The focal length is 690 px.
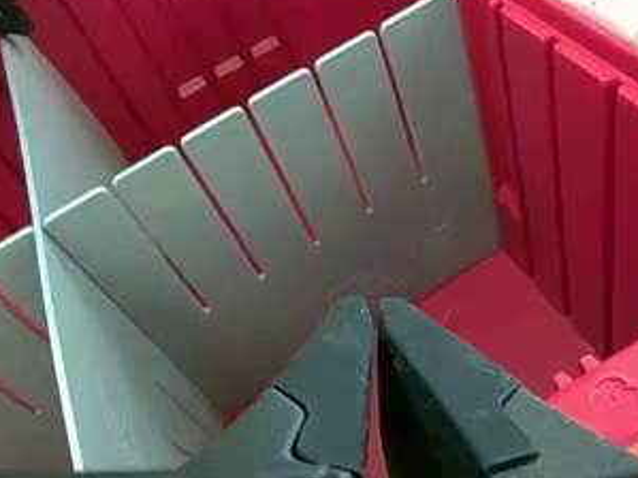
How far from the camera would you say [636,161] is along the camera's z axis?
23.1 centimetres

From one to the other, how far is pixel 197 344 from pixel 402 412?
0.268 meters

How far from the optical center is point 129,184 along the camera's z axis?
0.880 ft

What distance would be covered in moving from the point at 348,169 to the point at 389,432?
0.757 feet

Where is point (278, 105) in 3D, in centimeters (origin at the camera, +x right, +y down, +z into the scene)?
(-1.6, -5.4, 27.8)

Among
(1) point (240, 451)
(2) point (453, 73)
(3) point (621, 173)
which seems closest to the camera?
(1) point (240, 451)

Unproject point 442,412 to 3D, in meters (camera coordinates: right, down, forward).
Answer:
(0.012, 0.017, 0.069)

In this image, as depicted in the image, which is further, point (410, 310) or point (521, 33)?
point (521, 33)

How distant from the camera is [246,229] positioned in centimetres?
31.0

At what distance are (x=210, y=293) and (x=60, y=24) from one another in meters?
0.198

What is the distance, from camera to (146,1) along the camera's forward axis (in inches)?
16.40

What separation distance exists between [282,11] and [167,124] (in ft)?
0.359

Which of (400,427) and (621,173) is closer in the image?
(400,427)

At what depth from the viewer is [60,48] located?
16.13 inches

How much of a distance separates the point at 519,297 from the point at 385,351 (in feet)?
1.018

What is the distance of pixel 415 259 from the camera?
37.6cm

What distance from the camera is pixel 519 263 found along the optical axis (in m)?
0.386

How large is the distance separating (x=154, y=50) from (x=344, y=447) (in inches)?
16.31

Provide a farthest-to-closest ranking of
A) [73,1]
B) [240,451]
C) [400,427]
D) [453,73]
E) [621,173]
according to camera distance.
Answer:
[73,1]
[453,73]
[621,173]
[400,427]
[240,451]

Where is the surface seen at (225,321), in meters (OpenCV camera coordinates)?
(-0.046, 0.040, 0.340)

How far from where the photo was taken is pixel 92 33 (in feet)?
1.353

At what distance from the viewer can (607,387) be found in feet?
0.516
